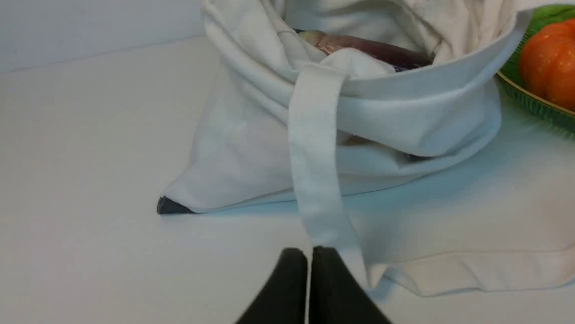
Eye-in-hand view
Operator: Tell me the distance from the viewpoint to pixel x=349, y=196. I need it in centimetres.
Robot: Roughly 32.5 cm.
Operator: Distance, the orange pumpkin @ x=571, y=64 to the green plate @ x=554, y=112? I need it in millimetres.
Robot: approx 39 mm
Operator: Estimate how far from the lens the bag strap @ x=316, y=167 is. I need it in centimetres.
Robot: Roughly 21.9 cm from the viewpoint.
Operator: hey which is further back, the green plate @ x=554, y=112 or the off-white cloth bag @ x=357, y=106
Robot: The green plate is the more distant one.
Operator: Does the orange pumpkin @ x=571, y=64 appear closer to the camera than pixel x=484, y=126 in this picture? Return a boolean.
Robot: False
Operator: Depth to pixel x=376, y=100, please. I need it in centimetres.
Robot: It's roughly 22.8 cm from the lens.
